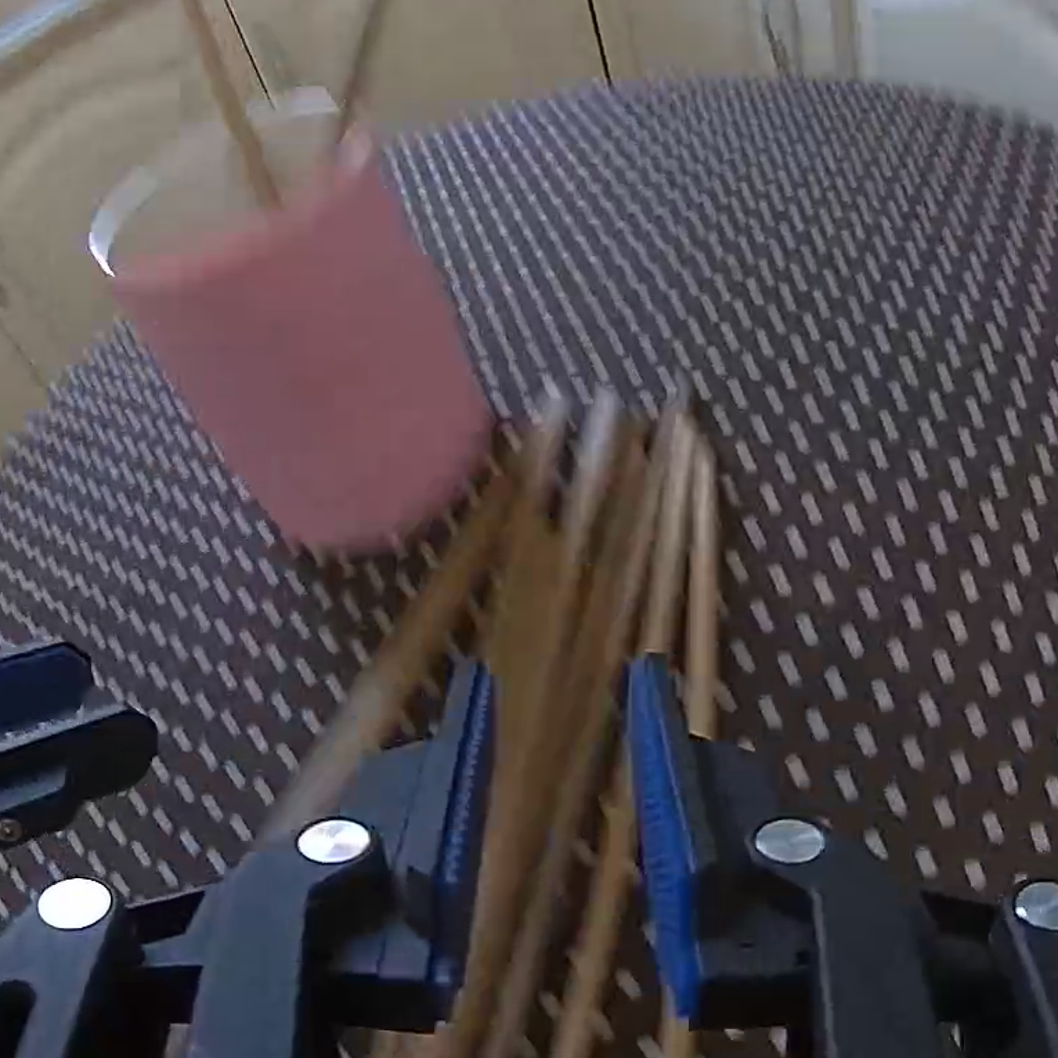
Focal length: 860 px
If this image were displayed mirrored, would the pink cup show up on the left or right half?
right
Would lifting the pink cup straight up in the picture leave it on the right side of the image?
no
